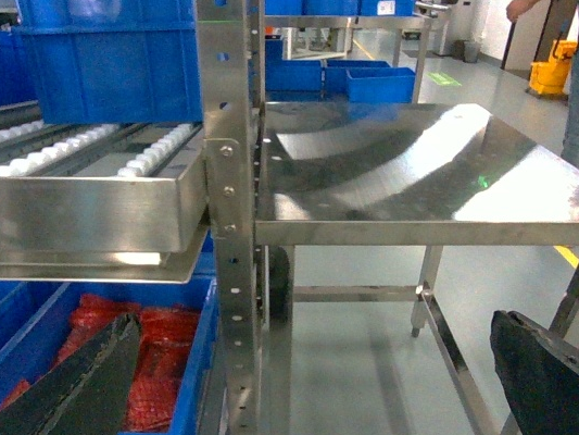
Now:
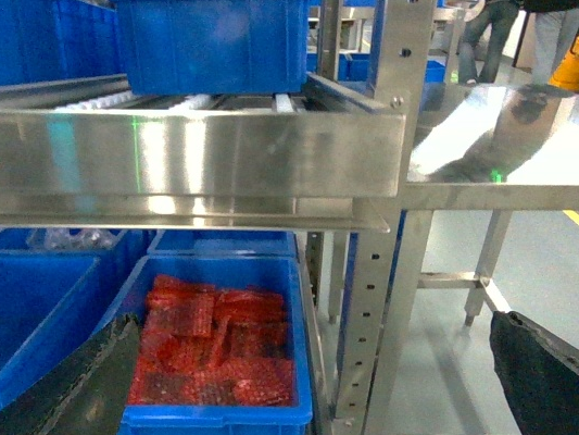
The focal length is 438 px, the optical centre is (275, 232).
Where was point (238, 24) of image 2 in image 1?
[138, 57]
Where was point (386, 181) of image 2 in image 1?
[171, 238]
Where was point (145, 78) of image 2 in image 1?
[54, 108]
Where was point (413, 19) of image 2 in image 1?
[227, 76]
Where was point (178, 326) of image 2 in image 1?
hidden
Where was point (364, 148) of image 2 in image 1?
[145, 209]
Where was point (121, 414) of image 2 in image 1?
on the gripper
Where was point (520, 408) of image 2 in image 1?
on the gripper
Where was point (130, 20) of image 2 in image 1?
[35, 53]
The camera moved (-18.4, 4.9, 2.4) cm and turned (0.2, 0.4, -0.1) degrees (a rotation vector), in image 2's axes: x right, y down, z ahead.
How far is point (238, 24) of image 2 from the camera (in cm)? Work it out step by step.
In image 1: (138, 57)
Lens distortion: small
With the camera's turn undone = (138, 57) rotated by (-0.2, -0.4, 0.1) degrees = (135, 58)
Shift in x = 135 - 238 = -103 px
Pixels from centre = 135 - 275 = -140 px
Depth = (focal length * move right - pixels from centre * move ahead) / shift = (438 * (-18.4) - (-140) * 2.4) / (-103) = (-8059.2 - (-336)) / (-103) = -7723.2 / (-103) = 75.0 cm
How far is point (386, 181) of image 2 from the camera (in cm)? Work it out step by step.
In image 1: (171, 238)
Lens distortion: small
With the camera's turn undone = (171, 238) rotated by (-0.2, -0.4, 0.1) degrees = (168, 239)
Shift in x = 168 - 386 = -218 px
Pixels from centre = 168 - 275 = -107 px
Depth = (focal length * move right - pixels from centre * move ahead) / shift = (438 * (-18.4) - (-107) * 2.4) / (-218) = (-8059.2 - (-256.8)) / (-218) = -7802.4 / (-218) = 35.8 cm
